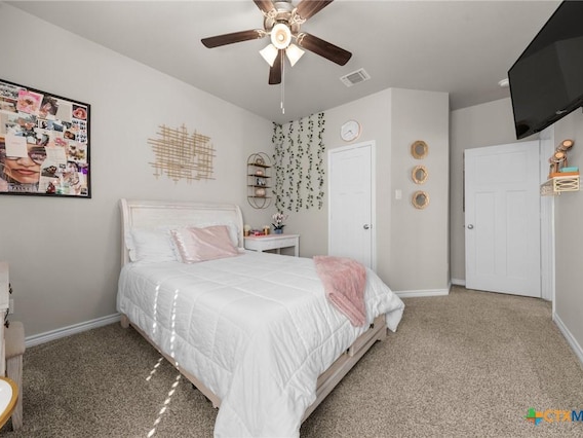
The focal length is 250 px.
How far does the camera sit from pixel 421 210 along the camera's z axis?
3652 millimetres

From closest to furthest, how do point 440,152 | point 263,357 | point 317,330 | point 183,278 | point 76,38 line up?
1. point 263,357
2. point 317,330
3. point 183,278
4. point 76,38
5. point 440,152

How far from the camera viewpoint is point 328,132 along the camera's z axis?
405 cm

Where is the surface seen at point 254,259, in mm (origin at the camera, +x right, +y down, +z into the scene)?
(-386, 412, 2576)

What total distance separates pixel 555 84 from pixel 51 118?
3.98 m

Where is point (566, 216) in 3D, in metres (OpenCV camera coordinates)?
(2.44, -0.02, 2.34)

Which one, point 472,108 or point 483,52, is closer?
point 483,52

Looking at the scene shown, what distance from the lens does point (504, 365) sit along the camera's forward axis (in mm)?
1930

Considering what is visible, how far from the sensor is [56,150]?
7.22 feet

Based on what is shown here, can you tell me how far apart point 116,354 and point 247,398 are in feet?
5.04

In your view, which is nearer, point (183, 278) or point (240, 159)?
point (183, 278)

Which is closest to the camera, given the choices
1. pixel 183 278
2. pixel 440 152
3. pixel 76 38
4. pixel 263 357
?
pixel 263 357

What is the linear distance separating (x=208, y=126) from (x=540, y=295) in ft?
16.4

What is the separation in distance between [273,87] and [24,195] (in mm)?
2824

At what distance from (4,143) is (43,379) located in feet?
5.91

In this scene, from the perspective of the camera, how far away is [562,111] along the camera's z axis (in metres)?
1.87

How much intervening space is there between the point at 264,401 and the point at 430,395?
1.16m

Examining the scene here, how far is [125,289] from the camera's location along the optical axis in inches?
88.5

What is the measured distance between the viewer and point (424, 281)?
363cm

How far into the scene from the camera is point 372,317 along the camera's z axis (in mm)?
1978

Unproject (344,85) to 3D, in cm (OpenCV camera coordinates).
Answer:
(68, -173, 333)

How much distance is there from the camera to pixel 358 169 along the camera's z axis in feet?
12.3

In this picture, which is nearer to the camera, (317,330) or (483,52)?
(317,330)
